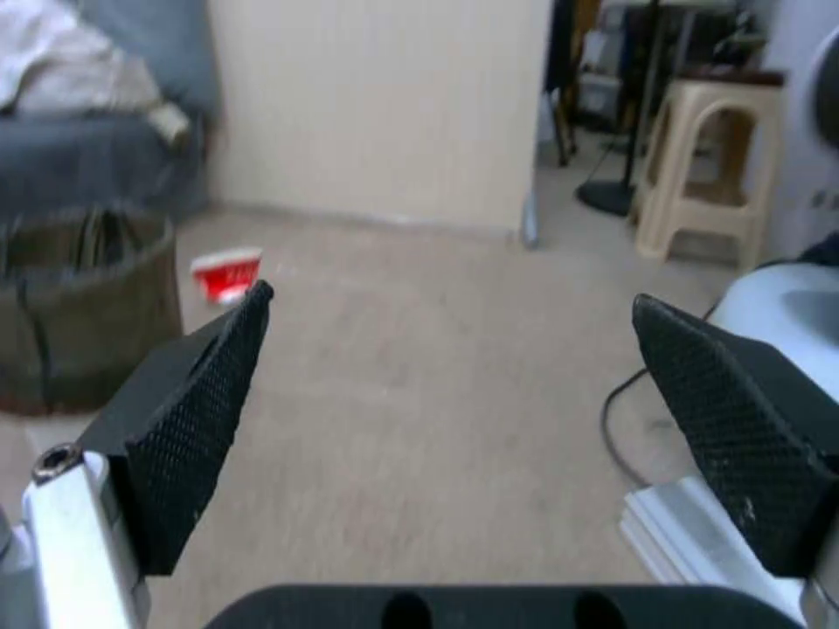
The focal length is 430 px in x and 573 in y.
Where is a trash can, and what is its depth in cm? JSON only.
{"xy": [83, 307], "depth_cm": 51.8}
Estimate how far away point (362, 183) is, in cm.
157.0
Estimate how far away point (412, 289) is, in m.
1.17
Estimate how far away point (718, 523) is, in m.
0.56
